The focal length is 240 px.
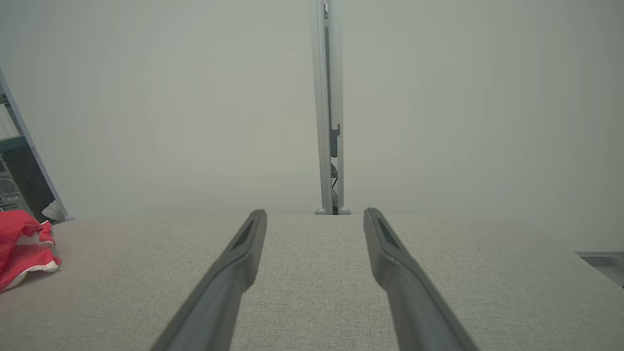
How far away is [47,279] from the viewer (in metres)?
0.32

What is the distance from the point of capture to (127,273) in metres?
0.32

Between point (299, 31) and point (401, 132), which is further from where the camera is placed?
point (401, 132)

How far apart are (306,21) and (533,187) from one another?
762 millimetres

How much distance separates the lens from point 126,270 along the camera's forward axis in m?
0.33

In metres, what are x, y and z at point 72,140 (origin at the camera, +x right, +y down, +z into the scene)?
(-0.754, -0.171, 0.729)

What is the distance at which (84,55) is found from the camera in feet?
2.08

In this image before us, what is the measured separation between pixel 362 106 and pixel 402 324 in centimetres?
64.7

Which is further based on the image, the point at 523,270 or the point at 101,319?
the point at 523,270

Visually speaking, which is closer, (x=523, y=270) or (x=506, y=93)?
(x=523, y=270)

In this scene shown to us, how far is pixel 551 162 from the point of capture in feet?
2.07

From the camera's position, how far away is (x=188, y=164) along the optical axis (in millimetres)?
737

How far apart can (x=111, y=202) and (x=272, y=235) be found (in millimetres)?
737

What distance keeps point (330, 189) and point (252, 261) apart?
670 millimetres

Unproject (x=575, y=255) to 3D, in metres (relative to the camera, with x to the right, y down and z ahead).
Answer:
(0.367, 0.086, 0.318)

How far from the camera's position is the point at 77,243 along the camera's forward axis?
16.48 inches

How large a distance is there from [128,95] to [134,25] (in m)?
0.18

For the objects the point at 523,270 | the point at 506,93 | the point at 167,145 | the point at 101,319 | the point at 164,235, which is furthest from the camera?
the point at 167,145

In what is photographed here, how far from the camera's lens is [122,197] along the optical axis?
79.4cm

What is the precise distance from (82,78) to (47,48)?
12.3cm

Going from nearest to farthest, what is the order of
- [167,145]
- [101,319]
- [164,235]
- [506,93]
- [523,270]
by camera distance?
1. [101,319]
2. [523,270]
3. [164,235]
4. [506,93]
5. [167,145]

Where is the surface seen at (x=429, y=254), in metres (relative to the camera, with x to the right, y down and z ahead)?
(0.164, 0.084, 0.333)

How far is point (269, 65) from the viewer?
624 millimetres
